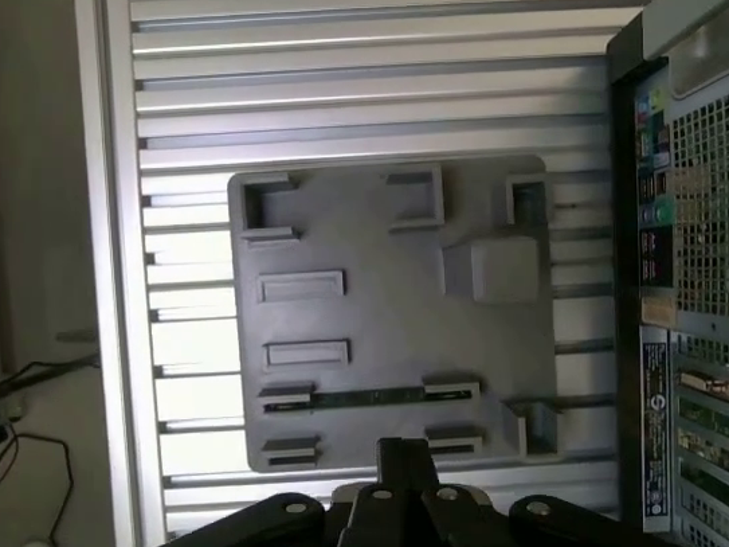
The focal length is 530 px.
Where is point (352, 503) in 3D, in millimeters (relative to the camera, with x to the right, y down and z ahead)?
(-3, 48, 108)

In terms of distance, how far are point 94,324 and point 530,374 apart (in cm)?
114.8

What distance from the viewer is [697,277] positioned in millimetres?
291

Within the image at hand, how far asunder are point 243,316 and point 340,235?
0.086m

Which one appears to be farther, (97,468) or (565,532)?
(97,468)

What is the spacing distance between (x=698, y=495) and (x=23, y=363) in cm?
137.6

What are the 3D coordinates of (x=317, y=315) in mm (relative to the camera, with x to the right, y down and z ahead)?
(-32, 29, 361)

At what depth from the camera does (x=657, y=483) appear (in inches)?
13.83

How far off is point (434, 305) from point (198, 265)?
0.547ft

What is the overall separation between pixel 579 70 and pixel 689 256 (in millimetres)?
153

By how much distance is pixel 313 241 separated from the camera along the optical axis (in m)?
0.362

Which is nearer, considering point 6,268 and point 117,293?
point 117,293

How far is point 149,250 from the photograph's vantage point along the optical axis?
0.370 metres

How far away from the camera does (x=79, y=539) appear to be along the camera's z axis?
1.265 meters

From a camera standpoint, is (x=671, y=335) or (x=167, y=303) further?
(x=167, y=303)

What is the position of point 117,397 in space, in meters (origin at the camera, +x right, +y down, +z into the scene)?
(-0.174, 0.087, 0.367)

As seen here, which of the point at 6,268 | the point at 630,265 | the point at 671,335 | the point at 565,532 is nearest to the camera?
the point at 565,532

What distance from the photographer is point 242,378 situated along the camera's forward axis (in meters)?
0.363

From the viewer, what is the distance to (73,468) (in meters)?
1.265

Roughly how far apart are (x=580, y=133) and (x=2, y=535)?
5.171ft

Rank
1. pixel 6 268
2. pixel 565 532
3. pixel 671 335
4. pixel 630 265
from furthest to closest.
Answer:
pixel 6 268, pixel 630 265, pixel 671 335, pixel 565 532

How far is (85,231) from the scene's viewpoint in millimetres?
1231

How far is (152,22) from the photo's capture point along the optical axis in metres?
0.373
